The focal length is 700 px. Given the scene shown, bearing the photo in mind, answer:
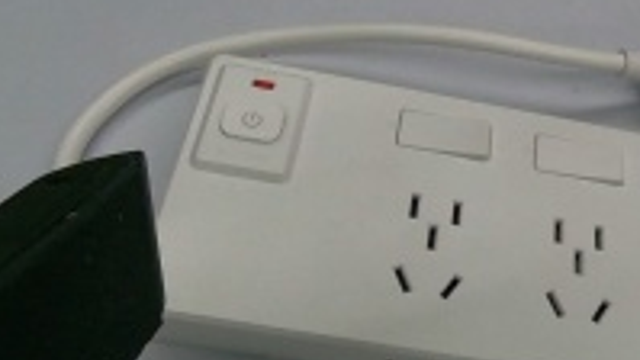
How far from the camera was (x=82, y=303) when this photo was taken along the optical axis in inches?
3.14

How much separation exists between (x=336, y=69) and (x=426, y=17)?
4.4 cm

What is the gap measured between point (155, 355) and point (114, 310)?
131mm

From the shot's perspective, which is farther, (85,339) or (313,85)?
(313,85)

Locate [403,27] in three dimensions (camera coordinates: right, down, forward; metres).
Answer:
(0.029, -0.052, 0.235)

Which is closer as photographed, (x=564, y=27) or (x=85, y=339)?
(x=85, y=339)

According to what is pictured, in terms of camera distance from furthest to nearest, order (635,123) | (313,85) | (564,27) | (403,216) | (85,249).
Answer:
(564,27) → (635,123) → (313,85) → (403,216) → (85,249)

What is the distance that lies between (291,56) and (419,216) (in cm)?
8.8

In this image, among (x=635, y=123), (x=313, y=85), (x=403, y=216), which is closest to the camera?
(x=403, y=216)

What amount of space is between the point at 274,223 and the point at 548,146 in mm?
88

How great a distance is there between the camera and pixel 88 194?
84mm

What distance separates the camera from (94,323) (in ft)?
0.269

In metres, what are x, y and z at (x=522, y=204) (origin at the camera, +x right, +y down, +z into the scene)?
(0.061, 0.007, 0.204)

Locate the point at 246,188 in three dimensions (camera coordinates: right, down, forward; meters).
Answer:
(-0.020, 0.002, 0.208)

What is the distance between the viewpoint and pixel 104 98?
0.242m

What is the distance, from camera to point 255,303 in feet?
0.629

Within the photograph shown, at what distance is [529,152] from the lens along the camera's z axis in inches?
8.38

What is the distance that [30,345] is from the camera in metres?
0.073

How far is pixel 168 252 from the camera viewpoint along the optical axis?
0.199 metres

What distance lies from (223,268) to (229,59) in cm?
7.0

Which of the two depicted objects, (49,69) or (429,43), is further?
(49,69)

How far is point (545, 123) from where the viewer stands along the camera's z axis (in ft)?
0.717

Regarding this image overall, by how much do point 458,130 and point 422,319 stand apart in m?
0.062
